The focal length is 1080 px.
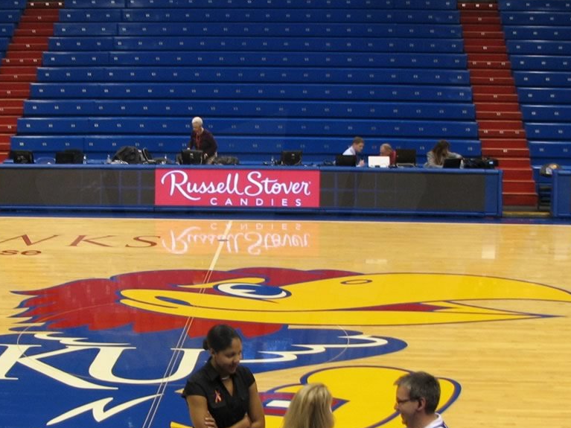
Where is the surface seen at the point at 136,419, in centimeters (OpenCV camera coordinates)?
(-121, 167, 865)

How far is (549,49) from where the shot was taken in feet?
82.4

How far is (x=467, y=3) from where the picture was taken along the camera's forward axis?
26709mm

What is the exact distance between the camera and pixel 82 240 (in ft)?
55.8

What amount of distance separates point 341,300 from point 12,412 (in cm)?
504

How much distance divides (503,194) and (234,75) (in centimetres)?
673

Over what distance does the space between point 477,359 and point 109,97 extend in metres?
15.0

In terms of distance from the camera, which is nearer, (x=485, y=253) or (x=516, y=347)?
(x=516, y=347)

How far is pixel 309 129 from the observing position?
2287cm

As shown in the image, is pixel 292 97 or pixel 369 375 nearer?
pixel 369 375

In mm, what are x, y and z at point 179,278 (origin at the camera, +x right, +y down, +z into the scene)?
(-1385, 833, 13916)

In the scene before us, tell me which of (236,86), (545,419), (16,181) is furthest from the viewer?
(236,86)

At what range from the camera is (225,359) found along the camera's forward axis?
16.9 feet

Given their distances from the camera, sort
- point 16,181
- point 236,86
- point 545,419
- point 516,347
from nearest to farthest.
point 545,419
point 516,347
point 16,181
point 236,86

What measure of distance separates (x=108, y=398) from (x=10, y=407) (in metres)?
0.84

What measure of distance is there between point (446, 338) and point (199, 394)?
6.54m

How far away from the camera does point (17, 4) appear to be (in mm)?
26604

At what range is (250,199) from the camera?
20.1m

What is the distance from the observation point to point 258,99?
2360cm

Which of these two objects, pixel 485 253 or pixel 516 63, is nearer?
pixel 485 253

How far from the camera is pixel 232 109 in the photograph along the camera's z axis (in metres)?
23.3

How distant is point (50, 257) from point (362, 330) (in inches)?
226

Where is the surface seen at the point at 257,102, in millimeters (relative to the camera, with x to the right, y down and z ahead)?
(-606, -2430, 23490)
